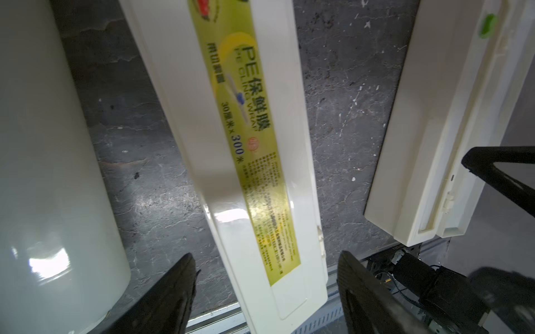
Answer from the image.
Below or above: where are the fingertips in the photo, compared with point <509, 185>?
In the photo, the fingertips are below point <509, 185>.
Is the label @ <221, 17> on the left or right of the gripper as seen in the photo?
The answer is left.
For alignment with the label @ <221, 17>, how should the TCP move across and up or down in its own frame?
Shift 0.8 inches to the left and 4.1 inches up.
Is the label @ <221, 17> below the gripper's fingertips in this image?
No.
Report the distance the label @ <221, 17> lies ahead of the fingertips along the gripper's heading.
1.7 inches from the fingertips.
